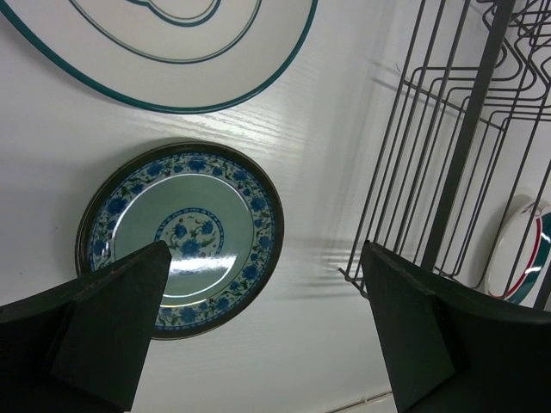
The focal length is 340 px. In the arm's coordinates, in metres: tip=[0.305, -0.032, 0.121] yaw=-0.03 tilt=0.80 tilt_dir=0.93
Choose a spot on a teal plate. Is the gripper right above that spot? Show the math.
Teal plate: pixel (200, 197)
Spot straight below the gripper: (188, 200)
Offset right in the picture: about 0.009 m
Offset up in the picture: about 0.001 m
Picture right, in the arm's axes = (cos(yaw), sin(yaw)) = (cos(-0.03), sin(-0.03)) = (1.000, -0.030)
Picture up, in the arm's axes = (-sin(yaw), cos(yaw)) = (0.030, 1.000)
Move = offset right * picture right + offset up * picture up = 0.009 * (1.000, -0.030) + 0.001 * (0.030, 1.000) = (0.009, 0.001) m
New position = tip + move = (0.305, -0.032) + (0.009, 0.001) = (0.314, -0.031) m
Distance to move = sqrt(0.009^2 + 0.001^2) = 0.009 m
Lined up (within 0.02 m)? 0.009 < 0.02, so yes
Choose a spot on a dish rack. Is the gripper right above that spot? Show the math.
Dish rack: pixel (461, 152)
Spot straight below the gripper: (188, 200)
Offset right in the picture: about 0.157 m
Offset up in the picture: about 0.035 m
Picture right, in the arm's axes = (cos(yaw), sin(yaw)) = (cos(-0.03), sin(-0.03)) = (1.000, -0.030)
Picture up, in the arm's axes = (-sin(yaw), cos(yaw)) = (0.030, 1.000)
Move = offset right * picture right + offset up * picture up = 0.157 * (1.000, -0.030) + 0.035 * (0.030, 1.000) = (0.158, 0.030) m
New position = tip + move = (0.305, -0.032) + (0.158, 0.030) = (0.463, -0.002) m
Distance to move = sqrt(0.158^2 + 0.030^2) = 0.161 m
Lined up (within 0.02 m)? 0.161 >= 0.02, so no
